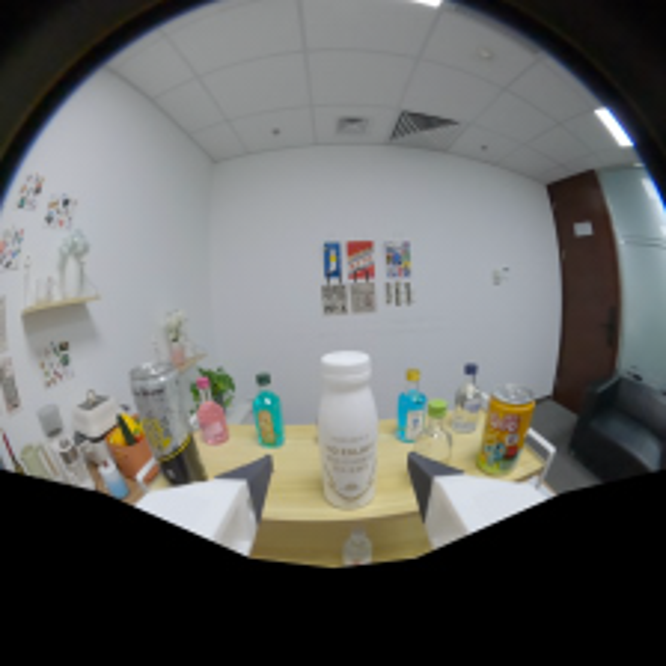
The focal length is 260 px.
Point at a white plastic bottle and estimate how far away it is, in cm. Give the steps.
Location: (346, 432)
Edge pixels: (319, 431), (376, 431)
Apparent size = 376 − 319 = 57 px
Actual size ≈ 4.6 cm
Distance = focal length × actual size / apparent size = 260 × 4.6 / 57 = 21.0 cm
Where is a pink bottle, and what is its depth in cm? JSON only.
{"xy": [212, 426], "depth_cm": 31.9}
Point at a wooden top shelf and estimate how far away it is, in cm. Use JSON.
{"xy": [304, 483], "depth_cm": 25.3}
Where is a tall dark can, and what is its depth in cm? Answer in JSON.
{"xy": [159, 426], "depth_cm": 19.5}
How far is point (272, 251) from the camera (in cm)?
194.5
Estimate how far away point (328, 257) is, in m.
1.956
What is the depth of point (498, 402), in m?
0.216
